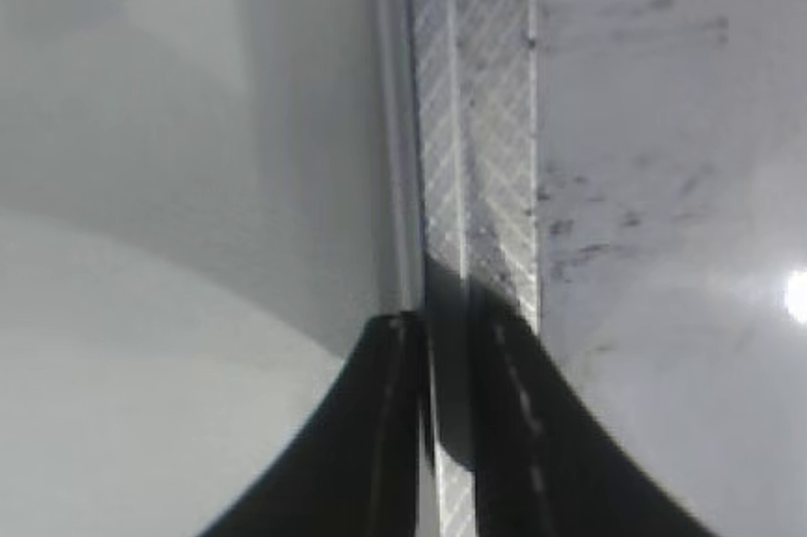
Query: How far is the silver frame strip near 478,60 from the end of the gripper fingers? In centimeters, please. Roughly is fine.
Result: Around 4 centimeters to the silver frame strip near 478,60.
